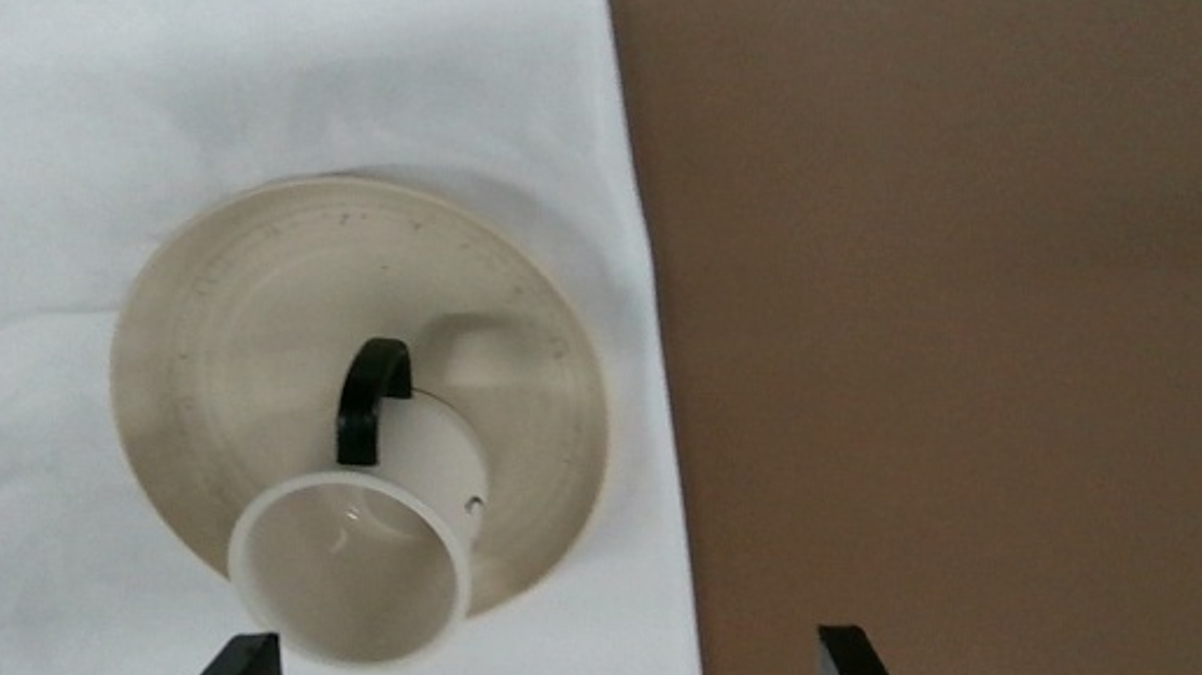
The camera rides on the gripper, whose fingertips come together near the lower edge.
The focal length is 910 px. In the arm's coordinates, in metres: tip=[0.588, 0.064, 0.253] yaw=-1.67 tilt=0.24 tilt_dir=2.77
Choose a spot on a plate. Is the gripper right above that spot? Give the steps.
Plate: pixel (243, 323)
Going straight down, the gripper lands at: (617, 259)
Gap right in the picture ≈ -0.171 m
Gap up in the picture ≈ -0.030 m
Picture right, in the arm's axes = (cos(yaw), sin(yaw)) = (cos(-1.67), sin(-1.67)) = (-0.099, -0.995)
Picture up, in the arm's axes = (-sin(yaw), cos(yaw)) = (0.995, -0.099)
Move = gap right · picture right + gap up · picture up = -0.171 · (-0.099, -0.995) + (-0.030) · (0.995, -0.099) = (-0.013, 0.173) m
New position = tip + move = (0.588, 0.064) + (-0.013, 0.173) = (0.575, 0.237) m
Length of the move = √((-0.013)² + 0.173²) = 0.173 m
Lined up (within 0.02 m)? 0.173 ≥ 0.02, so no
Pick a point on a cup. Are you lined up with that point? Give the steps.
Cup: pixel (348, 559)
Going straight down, the gripper lands at: (617, 259)
Gap right in the picture ≈ -0.135 m
Gap up in the picture ≈ -0.153 m
Picture right, in the arm's axes = (cos(yaw), sin(yaw)) = (cos(-1.67), sin(-1.67)) = (-0.099, -0.995)
Picture up, in the arm's axes = (-sin(yaw), cos(yaw)) = (0.995, -0.099)
Move = gap right · picture right + gap up · picture up = -0.135 · (-0.099, -0.995) + (-0.153) · (0.995, -0.099) = (-0.139, 0.149) m
New position = tip + move = (0.588, 0.064) + (-0.139, 0.149) = (0.449, 0.213) m
Length of the move = √((-0.139)² + 0.149²) = 0.204 m
Lined up (within 0.02 m)? 0.204 ≥ 0.02, so no
